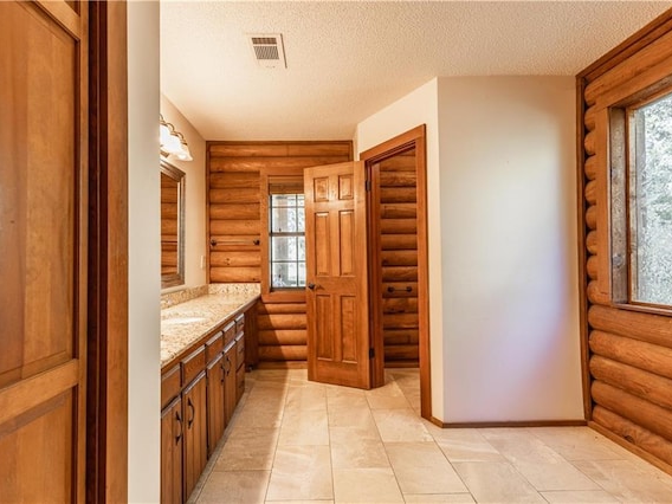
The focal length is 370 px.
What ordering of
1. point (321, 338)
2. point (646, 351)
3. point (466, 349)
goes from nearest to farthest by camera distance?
1. point (646, 351)
2. point (466, 349)
3. point (321, 338)

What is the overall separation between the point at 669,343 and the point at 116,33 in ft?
9.56

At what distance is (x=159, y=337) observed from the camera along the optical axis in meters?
1.26

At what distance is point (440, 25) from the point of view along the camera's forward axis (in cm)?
214

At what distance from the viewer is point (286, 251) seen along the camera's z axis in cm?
425

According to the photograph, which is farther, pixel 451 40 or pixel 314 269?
pixel 314 269

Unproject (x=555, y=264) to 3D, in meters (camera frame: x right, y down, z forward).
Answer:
(1.60, 0.09, 2.76)

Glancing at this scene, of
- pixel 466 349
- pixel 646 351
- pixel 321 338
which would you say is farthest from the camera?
pixel 321 338

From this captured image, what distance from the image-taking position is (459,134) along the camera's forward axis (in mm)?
2755

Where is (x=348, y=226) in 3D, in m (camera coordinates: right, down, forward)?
(0.11, -0.24, 3.54)

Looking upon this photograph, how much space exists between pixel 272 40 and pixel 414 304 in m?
3.03

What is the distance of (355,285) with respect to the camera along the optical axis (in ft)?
11.5

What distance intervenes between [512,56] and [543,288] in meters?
1.63

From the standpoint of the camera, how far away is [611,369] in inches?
99.0

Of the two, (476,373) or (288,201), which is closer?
(476,373)

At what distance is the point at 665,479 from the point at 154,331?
276 centimetres

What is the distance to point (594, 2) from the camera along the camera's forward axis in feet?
6.64

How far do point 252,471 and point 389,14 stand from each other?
2697 mm

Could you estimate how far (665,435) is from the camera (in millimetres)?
2179

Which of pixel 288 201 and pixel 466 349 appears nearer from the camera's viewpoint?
pixel 466 349

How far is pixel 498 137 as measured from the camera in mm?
2766

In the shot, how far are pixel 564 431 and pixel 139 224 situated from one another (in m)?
3.03

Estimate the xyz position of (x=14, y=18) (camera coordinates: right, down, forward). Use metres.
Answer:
(-0.62, -0.45, 0.68)
